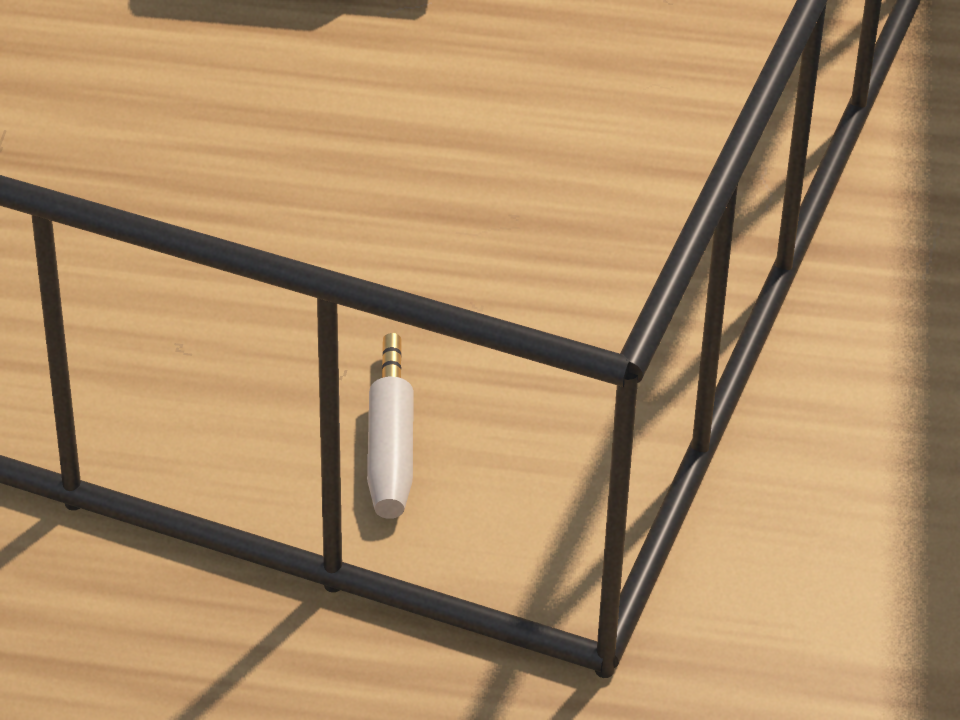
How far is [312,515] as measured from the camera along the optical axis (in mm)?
549

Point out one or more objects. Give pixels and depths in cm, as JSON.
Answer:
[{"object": "plug", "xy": [390, 434], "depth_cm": 55.2}]

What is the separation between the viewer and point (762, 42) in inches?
25.32

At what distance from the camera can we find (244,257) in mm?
486

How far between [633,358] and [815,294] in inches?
4.98

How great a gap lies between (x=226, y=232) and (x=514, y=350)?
5.42 inches

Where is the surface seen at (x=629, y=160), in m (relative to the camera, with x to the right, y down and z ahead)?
(0.030, -0.040, 0.617)

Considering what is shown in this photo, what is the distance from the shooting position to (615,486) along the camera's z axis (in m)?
0.490

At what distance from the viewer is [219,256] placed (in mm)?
487

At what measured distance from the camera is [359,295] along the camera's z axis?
0.481m

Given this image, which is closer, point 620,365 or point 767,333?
point 620,365

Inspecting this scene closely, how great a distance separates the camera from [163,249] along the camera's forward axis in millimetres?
490

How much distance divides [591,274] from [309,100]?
0.075m

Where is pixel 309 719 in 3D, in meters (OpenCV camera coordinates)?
(-0.029, 0.061, 0.518)

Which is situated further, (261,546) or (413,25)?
(413,25)

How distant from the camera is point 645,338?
475mm

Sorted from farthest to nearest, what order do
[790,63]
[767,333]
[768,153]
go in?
[768,153] > [767,333] > [790,63]

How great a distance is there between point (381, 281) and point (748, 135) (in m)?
0.106
